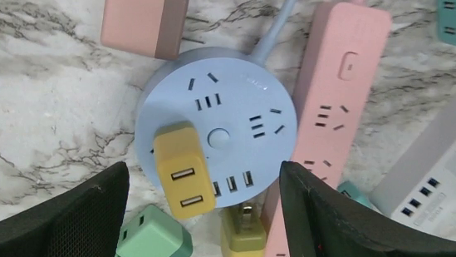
With y measured upward from the image's bottom edge, which of the long pink power strip or the mustard-yellow boxy plug adapter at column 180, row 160 comes first when sorting by y descending?
Answer: the long pink power strip
If the arm must grab whichever item is horizontally nearer the right edge of the image, which does it take, the mustard-yellow boxy plug adapter or the long pink power strip?
Answer: the long pink power strip
If the long pink power strip were knocked straight sideways toward the farther of the photo's left and right edges, which edge would it head for, right or left?
Answer: left
If this photo were turned upside down, which would then appear lower in it: the long pink power strip or the mustard-yellow boxy plug adapter?
Answer: the long pink power strip
